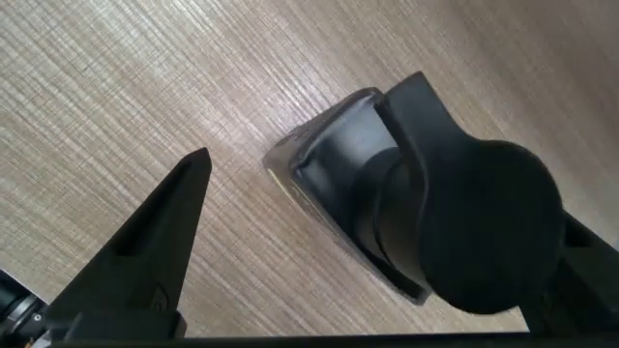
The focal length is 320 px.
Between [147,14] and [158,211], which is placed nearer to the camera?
[158,211]

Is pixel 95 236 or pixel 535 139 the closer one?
pixel 95 236

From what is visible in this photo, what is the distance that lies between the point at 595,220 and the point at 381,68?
18.5 cm

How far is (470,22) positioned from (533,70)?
5.5 cm

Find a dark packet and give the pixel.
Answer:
[324, 169]

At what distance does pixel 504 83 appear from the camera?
0.200m

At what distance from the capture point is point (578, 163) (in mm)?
213

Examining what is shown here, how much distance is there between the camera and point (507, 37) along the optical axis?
0.201 m

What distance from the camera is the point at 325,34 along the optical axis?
181 millimetres

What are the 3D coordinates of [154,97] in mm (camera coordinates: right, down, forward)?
(-80, -39, 162)

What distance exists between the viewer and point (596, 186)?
0.711 ft

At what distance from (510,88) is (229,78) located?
174 mm

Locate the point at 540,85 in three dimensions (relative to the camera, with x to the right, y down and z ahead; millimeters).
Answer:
(152, -57, 207)

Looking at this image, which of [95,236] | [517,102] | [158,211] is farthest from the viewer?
[517,102]

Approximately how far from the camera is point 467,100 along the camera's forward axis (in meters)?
0.192

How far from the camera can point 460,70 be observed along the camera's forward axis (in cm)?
19.1

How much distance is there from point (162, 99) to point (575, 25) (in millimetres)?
272

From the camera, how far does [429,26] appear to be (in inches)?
7.36
